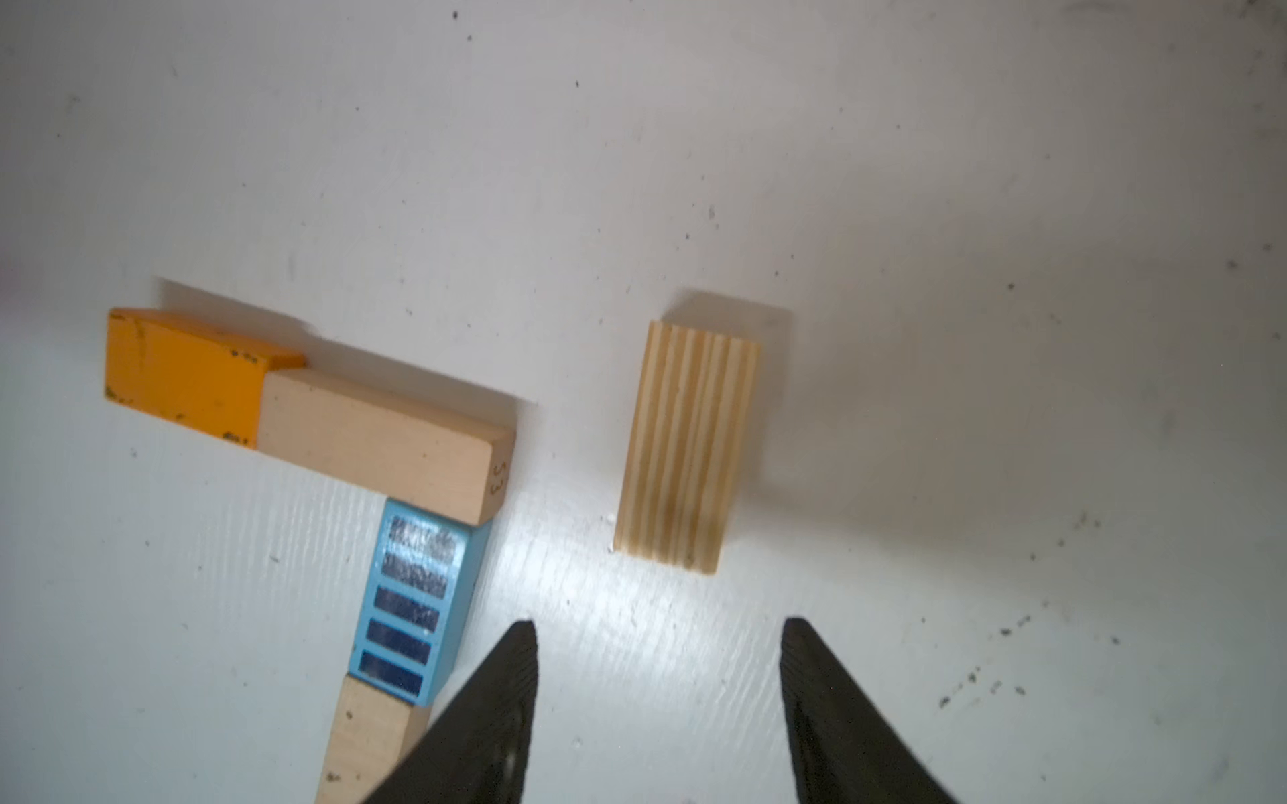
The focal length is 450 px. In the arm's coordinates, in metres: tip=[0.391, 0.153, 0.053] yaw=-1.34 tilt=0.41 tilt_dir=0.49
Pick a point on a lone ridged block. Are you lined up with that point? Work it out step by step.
Lone ridged block: pixel (686, 446)
Where the gripper would land: (665, 578)
Offset right in the image ≈ 0.005 m
Offset up in the image ≈ 0.035 m
Image right, in the arm's axes = (cos(yaw), sin(yaw)) = (cos(-1.34), sin(-1.34)) = (0.229, -0.973)
Image up, in the arm's axes = (-sin(yaw), cos(yaw)) = (0.973, 0.229)
Move = offset right · image right + offset up · image up = 0.005 · (0.229, -0.973) + 0.035 · (0.973, 0.229) = (0.035, 0.003) m
Target = tip + move = (0.391, 0.153) + (0.035, 0.003) = (0.426, 0.156) m
Length of the move = √(0.035² + 0.003²) = 0.035 m
Lined up (within 0.02 m)? 0.035 ≥ 0.02, so no
